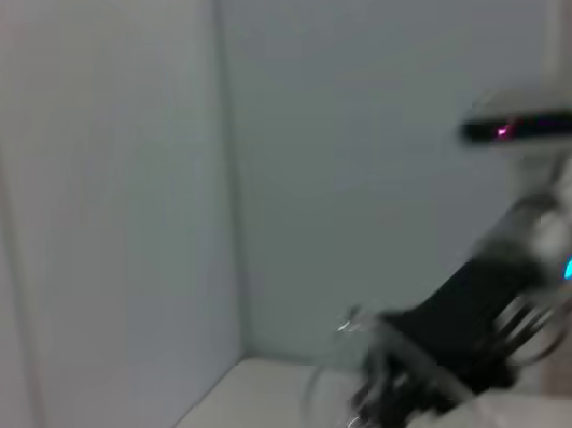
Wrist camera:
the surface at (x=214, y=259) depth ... 32.7 in
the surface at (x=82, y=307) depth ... 23.7 in
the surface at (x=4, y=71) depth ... 20.1 in
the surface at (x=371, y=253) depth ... 33.6 in
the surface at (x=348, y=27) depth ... 30.7 in
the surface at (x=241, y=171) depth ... 34.7 in
